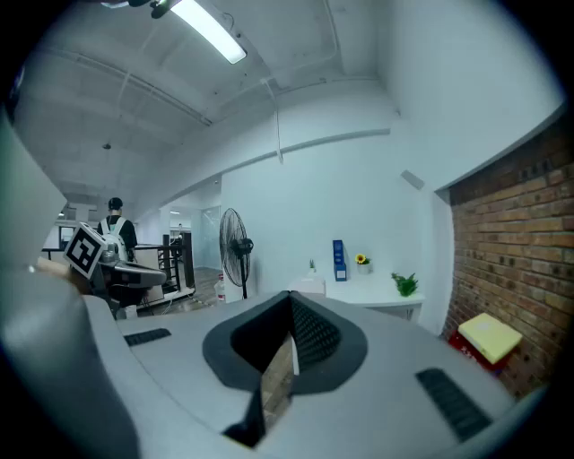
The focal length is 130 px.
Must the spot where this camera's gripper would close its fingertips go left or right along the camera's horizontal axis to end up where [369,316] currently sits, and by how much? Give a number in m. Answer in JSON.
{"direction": "right", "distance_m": 0.055}

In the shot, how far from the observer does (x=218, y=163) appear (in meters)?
1.895

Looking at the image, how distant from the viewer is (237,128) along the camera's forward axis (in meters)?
1.796

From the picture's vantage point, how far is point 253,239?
161.5cm

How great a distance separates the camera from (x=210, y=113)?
1.899 metres

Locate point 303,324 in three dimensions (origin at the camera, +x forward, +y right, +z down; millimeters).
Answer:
(82, 11, 68)

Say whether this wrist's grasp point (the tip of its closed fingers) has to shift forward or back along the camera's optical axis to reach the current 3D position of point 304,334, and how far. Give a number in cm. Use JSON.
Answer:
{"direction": "back", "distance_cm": 2.8}

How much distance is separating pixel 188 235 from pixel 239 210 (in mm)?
1639

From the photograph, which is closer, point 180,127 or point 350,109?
point 350,109

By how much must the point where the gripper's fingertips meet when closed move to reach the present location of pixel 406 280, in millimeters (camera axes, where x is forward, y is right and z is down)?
(473, 663, 243)

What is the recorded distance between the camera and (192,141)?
94.16 inches

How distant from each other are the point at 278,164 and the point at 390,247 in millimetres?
1473

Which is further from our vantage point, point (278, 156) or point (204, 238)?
point (204, 238)

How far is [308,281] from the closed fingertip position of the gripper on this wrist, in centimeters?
88.9

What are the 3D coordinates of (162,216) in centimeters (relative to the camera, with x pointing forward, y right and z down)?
(367.5, -431.1, -35.5)

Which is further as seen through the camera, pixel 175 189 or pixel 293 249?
pixel 175 189

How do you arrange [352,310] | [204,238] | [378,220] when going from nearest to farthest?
[352,310]
[378,220]
[204,238]

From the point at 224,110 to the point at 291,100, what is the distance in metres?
1.343

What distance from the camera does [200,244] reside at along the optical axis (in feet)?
14.295

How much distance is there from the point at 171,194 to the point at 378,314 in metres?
3.870

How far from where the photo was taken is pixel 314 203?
1339 millimetres

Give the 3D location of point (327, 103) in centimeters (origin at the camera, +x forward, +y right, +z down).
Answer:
(124.5, 47.1, -146.7)

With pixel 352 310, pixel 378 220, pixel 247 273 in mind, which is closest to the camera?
pixel 352 310

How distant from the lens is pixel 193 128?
225.4 cm

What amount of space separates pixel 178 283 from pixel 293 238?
2589 millimetres

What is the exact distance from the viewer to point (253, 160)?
1635 millimetres

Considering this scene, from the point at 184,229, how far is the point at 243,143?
4.120 meters
